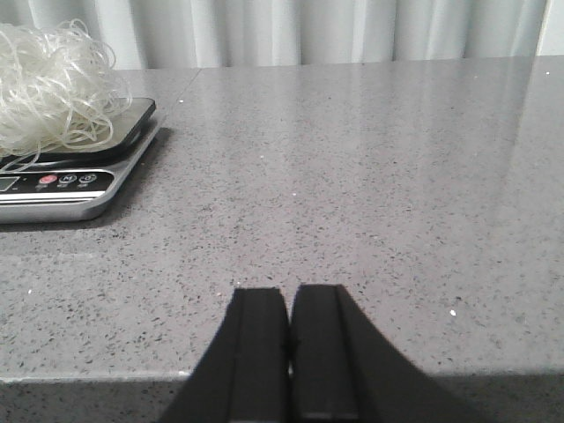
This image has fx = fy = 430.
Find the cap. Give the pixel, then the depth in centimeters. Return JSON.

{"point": null, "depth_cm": null}

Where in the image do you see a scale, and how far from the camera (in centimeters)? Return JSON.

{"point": [70, 180], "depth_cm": 32.4}

